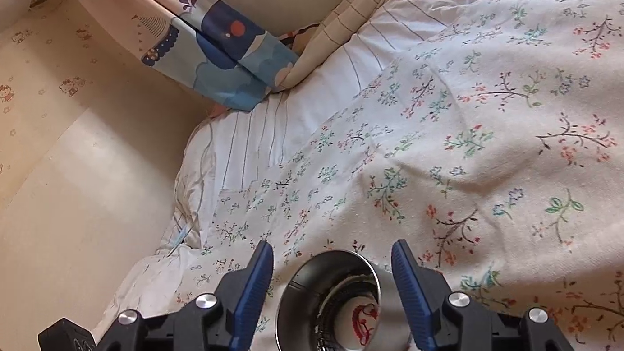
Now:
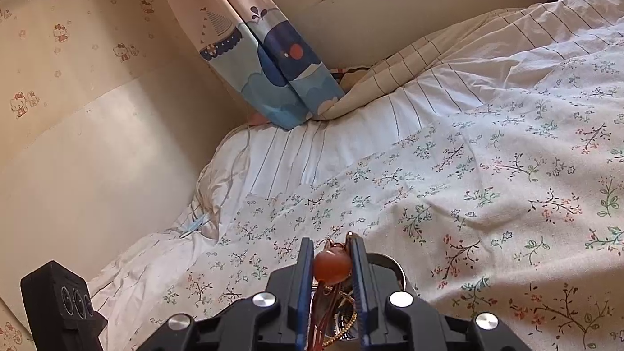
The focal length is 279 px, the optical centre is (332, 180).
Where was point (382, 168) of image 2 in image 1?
[346, 128]
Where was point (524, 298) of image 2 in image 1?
[555, 297]
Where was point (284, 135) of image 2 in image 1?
[246, 118]
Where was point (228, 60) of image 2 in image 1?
[172, 59]
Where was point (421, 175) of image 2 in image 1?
[389, 126]
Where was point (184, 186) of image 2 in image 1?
[163, 199]
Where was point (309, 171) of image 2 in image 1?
[277, 150]
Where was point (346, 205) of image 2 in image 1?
[313, 181]
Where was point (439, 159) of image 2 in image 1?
[407, 101]
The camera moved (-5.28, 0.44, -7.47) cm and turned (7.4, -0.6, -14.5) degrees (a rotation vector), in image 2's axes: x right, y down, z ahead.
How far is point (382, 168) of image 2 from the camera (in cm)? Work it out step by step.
In image 1: (346, 128)
Lens distortion: small
Corrected for the turn = (346, 128) rotated by (-7.4, 0.6, 14.5) degrees = (357, 170)
Shift in x = 357 - 382 = -25 px
Pixels from centre = 357 - 332 = 25 px
Depth = (focal length * move right - pixels from centre * move ahead) / shift = (279 * (-5.28) - 25 * (-7.47)) / (-25) = (-1473.12 - (-186.75)) / (-25) = -1286.37 / (-25) = 51.5 cm
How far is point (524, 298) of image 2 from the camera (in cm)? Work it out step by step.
In image 1: (555, 297)
Lens distortion: too large to triangulate
Depth by eye ~ 15.6 cm
